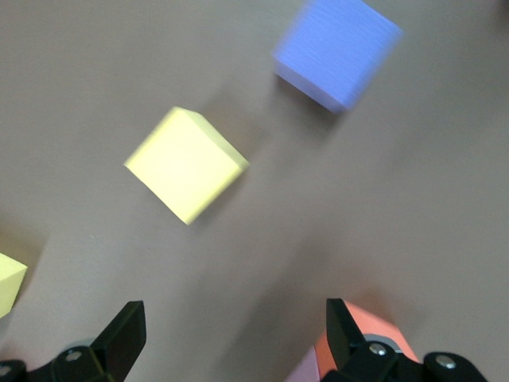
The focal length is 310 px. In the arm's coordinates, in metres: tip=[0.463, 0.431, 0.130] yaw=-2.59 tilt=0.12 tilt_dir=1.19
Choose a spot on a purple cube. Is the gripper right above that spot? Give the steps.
Purple cube: pixel (338, 50)
Going straight down, the gripper lands at: (257, 229)
Error right in the image ≈ 0.059 m
Error up in the image ≈ 0.142 m
Image right, in the arm's axes = (cos(yaw), sin(yaw)) = (cos(-2.59), sin(-2.59)) = (-0.852, -0.524)
Image up, in the arm's axes = (-sin(yaw), cos(yaw)) = (0.524, -0.852)
Move = error right · image right + error up · image up = 0.059 · (-0.852, -0.524) + 0.142 · (0.524, -0.852) = (0.024, -0.152) m
New position = tip + move = (0.463, 0.431) + (0.024, -0.152) = (0.487, 0.279) m
Length of the move = √(0.024² + (-0.152)²) = 0.154 m
Lined up (within 0.02 m)? 0.154 ≥ 0.02, so no
